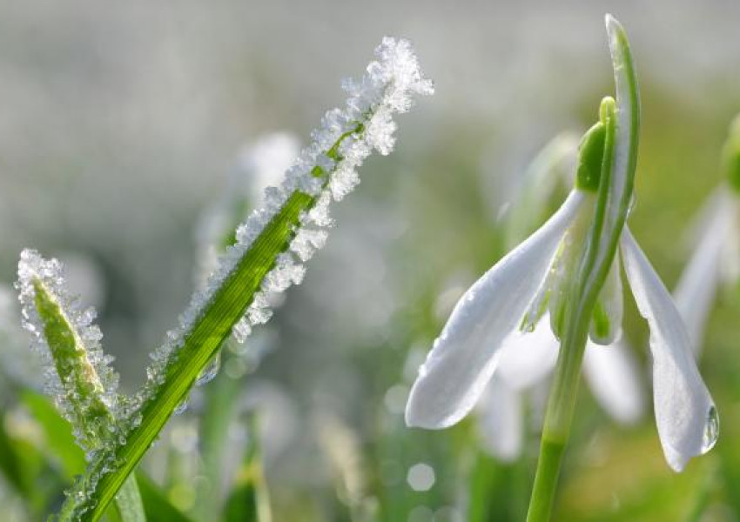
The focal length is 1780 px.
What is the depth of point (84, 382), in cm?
16.5
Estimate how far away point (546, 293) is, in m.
0.17
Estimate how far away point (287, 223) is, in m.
0.17
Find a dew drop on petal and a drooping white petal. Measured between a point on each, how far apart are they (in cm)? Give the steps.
Dew drop on petal: pixel (710, 431), depth ≈ 16.6 cm
Drooping white petal: pixel (671, 366), depth ≈ 16.7 cm
Difference across the image ≈ 0.7 cm
Depth difference = 16.7 - 16.6 = 0.1 cm
Straight-line distance = √(difference across the image² + depth difference²) = √(0.7² + 0.1²) = 0.7 cm
